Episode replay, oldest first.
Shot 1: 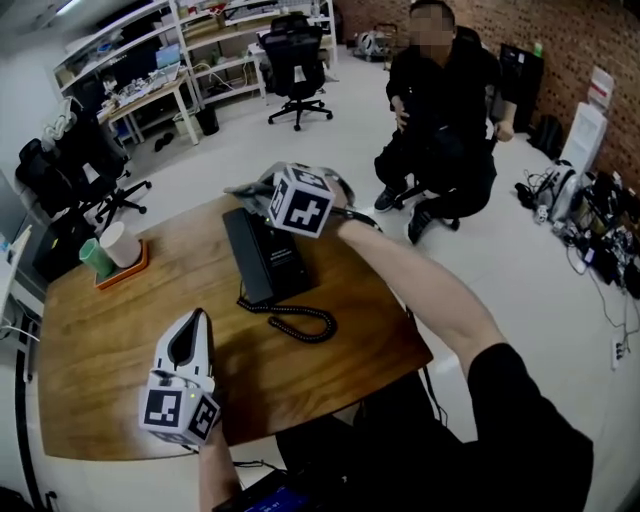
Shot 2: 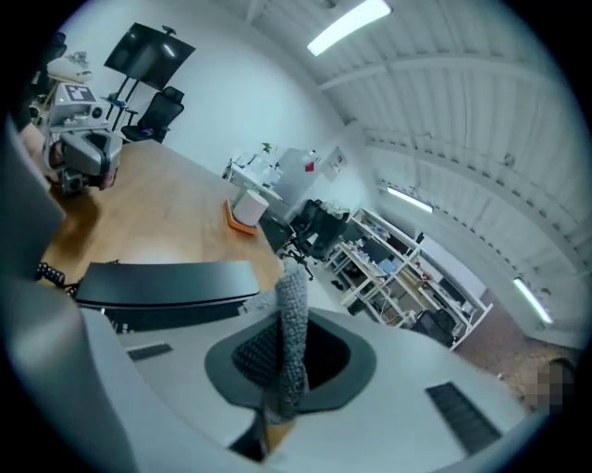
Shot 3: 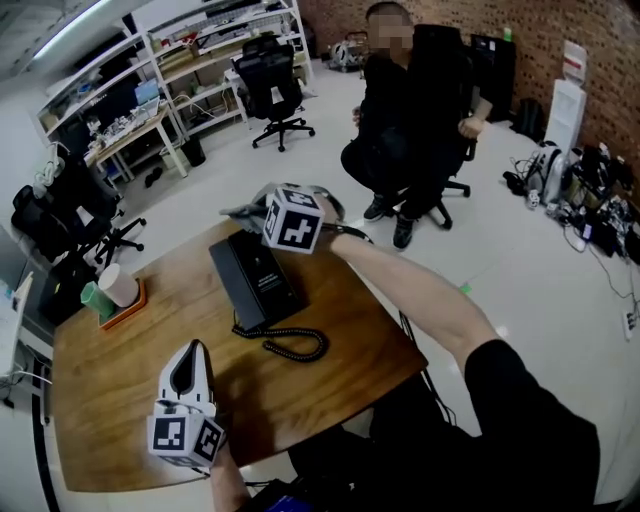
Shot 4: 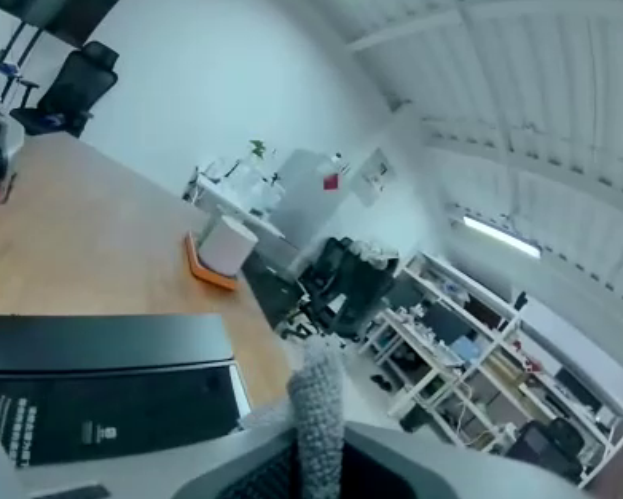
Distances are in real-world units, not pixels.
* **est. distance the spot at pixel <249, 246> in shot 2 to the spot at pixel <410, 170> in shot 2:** 3.2 m.
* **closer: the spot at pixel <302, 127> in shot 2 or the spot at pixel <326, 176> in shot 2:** The spot at pixel <302, 127> in shot 2.
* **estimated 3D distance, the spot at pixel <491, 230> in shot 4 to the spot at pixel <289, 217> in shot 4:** 2.4 m.
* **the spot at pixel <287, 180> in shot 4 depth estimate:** 2.3 m.
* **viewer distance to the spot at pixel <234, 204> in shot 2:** 0.5 m.
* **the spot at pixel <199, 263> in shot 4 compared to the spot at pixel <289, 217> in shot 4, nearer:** The spot at pixel <199, 263> in shot 4.
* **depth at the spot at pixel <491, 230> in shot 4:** 2.6 m.
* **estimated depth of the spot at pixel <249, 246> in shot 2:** 0.4 m.
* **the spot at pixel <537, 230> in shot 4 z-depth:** 2.3 m.
